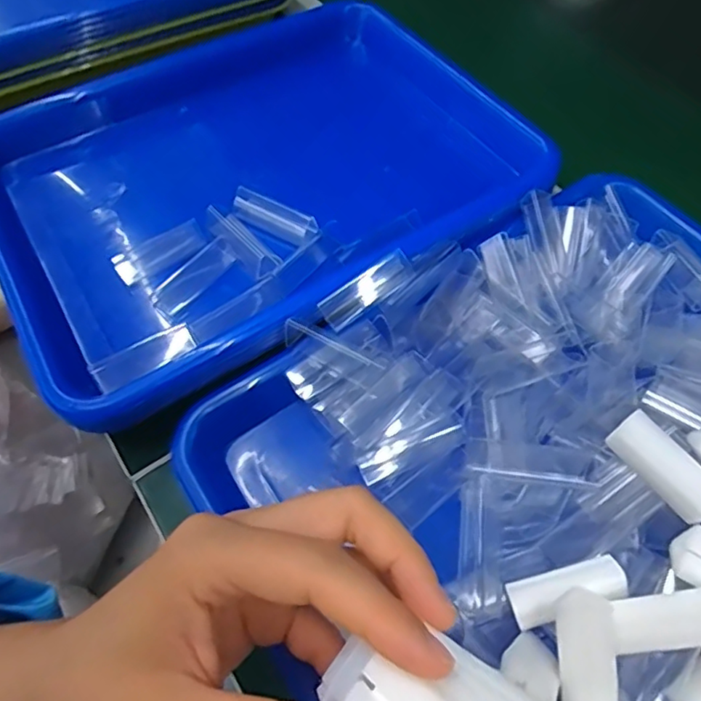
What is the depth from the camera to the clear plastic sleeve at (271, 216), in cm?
38.4
